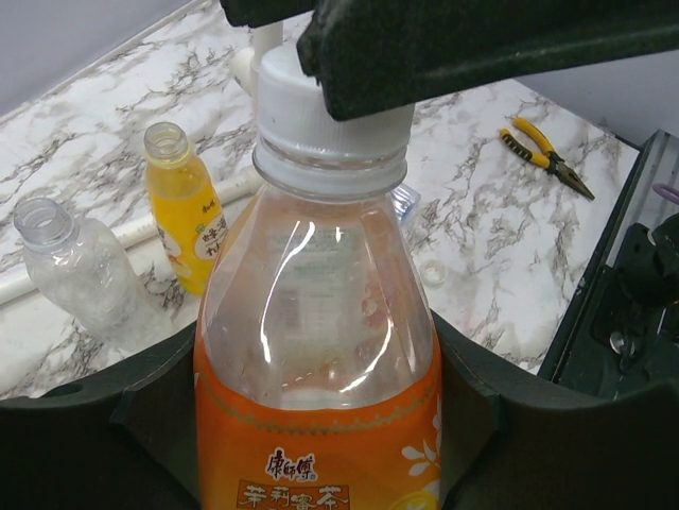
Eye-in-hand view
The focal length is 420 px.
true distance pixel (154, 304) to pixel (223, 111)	28.8 cm
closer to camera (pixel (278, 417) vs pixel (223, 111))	pixel (278, 417)
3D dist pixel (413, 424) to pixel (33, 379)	45.2 cm
